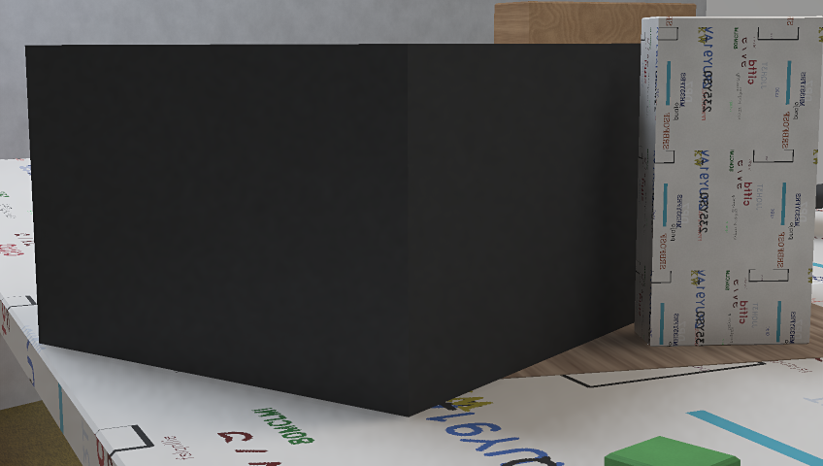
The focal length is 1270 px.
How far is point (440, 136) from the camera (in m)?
0.586
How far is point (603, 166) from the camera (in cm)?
72.7
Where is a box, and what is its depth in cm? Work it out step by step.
Location: (727, 180)
Endpoints: (724, 344), (732, 16)
Span in pixels = sqrt((732 - 724)**2 + (344 - 16)**2) = 328 px
Real span ~ 18.4 cm
Depth = focal length * real span / span in pixels = 1270 * 18.4 / 328 = 71.2 cm
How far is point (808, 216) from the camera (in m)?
0.712
